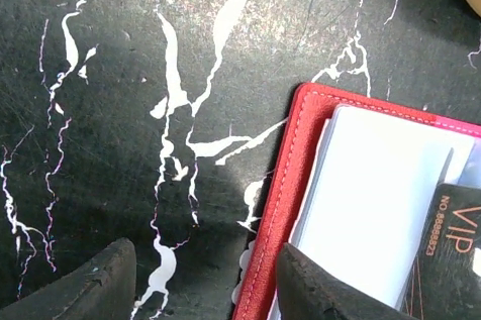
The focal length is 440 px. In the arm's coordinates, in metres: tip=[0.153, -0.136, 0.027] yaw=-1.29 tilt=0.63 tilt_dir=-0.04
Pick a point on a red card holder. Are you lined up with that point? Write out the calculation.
Red card holder: at (317, 99)
Going straight down, the gripper lands at: (195, 238)
Gap right in the picture ≈ 0.042 m
Gap up in the picture ≈ 0.049 m
Picture right, in the arm's axes = (cos(yaw), sin(yaw)) = (cos(-1.29), sin(-1.29)) = (0.277, -0.961)
Picture up, in the arm's axes = (-sin(yaw), cos(yaw)) = (0.961, 0.277)
Move = gap right × picture right + gap up × picture up = 0.042 × (0.277, -0.961) + 0.049 × (0.961, 0.277) = (0.059, -0.027) m
New position = tip + move = (0.153, -0.136) + (0.059, -0.027) = (0.212, -0.163) m
Length of the move = √(0.059² + (-0.027)²) = 0.065 m
Lined up (within 0.02 m)? 0.065 ≥ 0.02, so no
